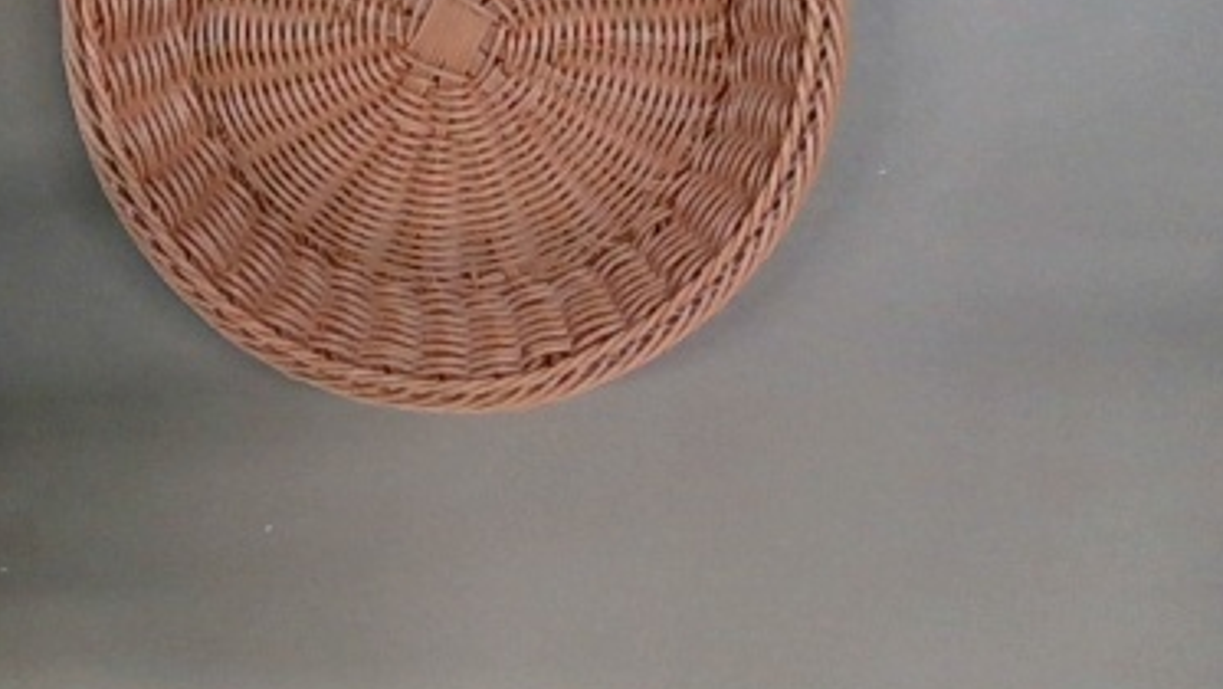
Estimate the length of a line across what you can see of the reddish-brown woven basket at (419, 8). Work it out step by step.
True span ≈ 28.9 cm
Opposite edges: (63, 8), (844, 8)
Span in pixels = 844 - 63 = 781 px
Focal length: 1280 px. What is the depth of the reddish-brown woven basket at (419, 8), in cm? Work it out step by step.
Depth = focal length * true span / span in pixels = 1280 * 28.9 / 781 = 47.4 cm
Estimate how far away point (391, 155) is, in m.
0.531
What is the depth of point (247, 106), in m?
0.527
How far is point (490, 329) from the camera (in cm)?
53.3
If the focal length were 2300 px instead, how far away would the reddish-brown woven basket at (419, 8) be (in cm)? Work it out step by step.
Depth = focal length * true span / span in pixels = 2300 * 28.9 / 781 = 85.1 cm
